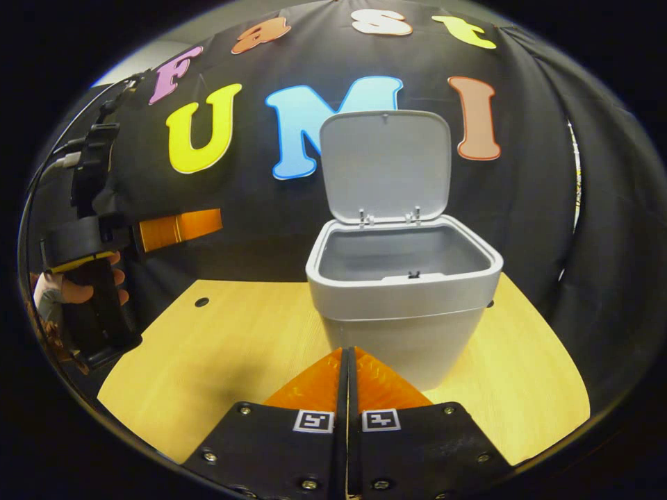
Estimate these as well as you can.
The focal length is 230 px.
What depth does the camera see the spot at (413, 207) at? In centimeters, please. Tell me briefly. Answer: Relative to the camera, the spot at (413, 207) sits at a depth of 32.7 cm.
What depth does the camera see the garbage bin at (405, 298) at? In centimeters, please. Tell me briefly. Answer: Relative to the camera, the garbage bin at (405, 298) sits at a depth of 18.6 cm.
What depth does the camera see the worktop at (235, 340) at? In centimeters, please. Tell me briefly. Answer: Relative to the camera, the worktop at (235, 340) sits at a depth of 47.2 cm.
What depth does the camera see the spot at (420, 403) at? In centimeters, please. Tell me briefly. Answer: Relative to the camera, the spot at (420, 403) sits at a depth of 6.9 cm.
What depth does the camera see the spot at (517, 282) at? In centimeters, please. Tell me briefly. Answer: Relative to the camera, the spot at (517, 282) sits at a depth of 58.5 cm.
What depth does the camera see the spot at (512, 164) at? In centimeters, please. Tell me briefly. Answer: Relative to the camera, the spot at (512, 164) sits at a depth of 42.8 cm.
